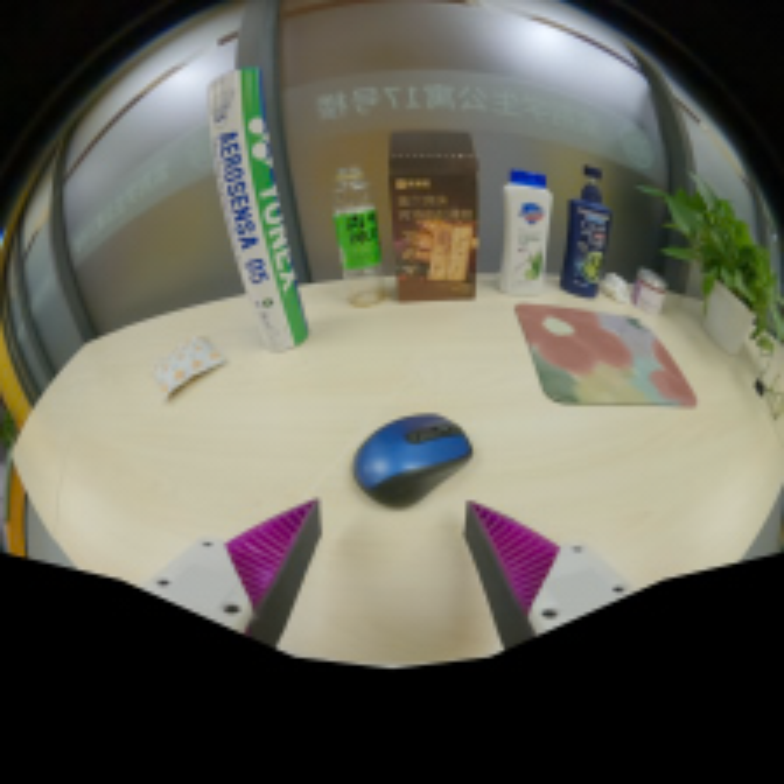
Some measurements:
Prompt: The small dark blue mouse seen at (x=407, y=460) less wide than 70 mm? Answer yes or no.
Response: Yes.

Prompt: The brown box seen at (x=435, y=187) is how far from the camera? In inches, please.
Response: 12.8

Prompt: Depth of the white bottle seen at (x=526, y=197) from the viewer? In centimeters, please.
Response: 33.5

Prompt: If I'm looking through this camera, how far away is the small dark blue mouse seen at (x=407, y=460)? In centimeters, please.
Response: 20.5

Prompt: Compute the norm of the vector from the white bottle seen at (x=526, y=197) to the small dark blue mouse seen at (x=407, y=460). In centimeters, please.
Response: 38.7

